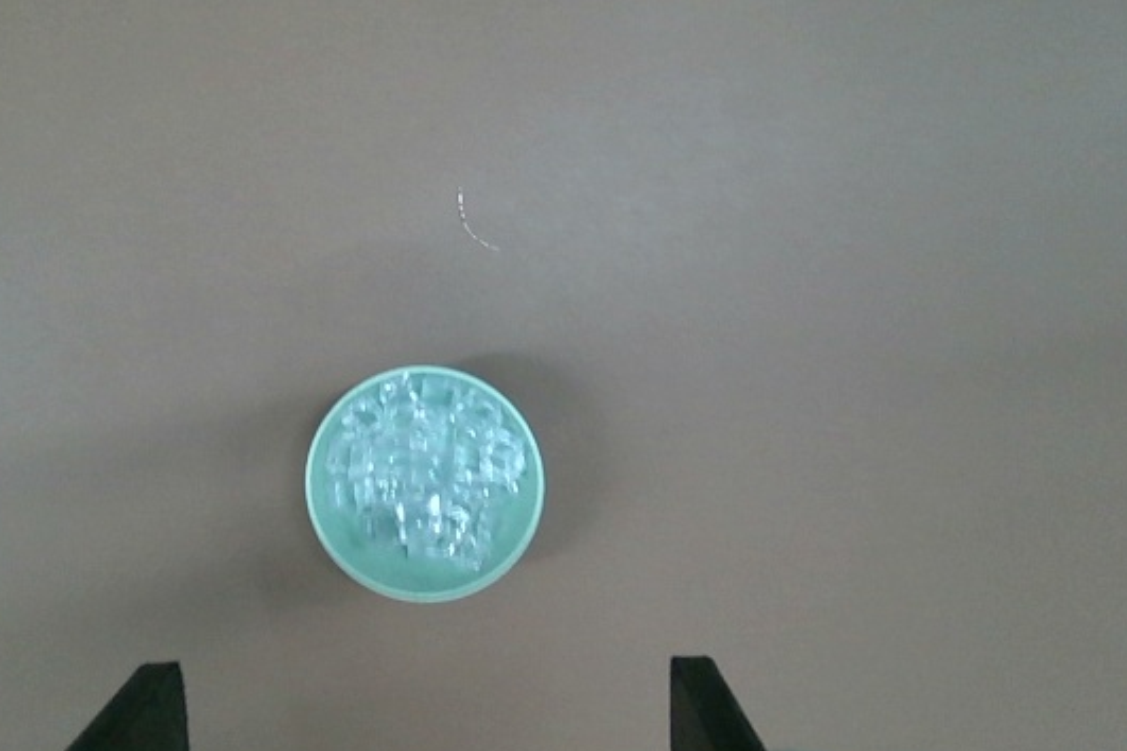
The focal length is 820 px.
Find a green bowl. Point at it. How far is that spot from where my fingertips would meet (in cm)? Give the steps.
Where the fingertips would meet: pixel (428, 673), depth ~ 16.4 cm
Green bowl: pixel (389, 573), depth ~ 47.8 cm
Ahead = object depth - fingertip depth = 47.8 - 16.4 = 31.4 cm
Right of the fingertips ~ -4.3 cm
Down from the fingertips ~ 5.6 cm
Total distance = sqrt(ahead**2 + right**2 + down**2) = sqrt(31.4**2 + (-4.3)**2 + 5.6**2) = 32.2 cm
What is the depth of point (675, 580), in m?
0.519
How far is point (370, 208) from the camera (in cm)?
49.6
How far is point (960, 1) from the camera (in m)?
0.478
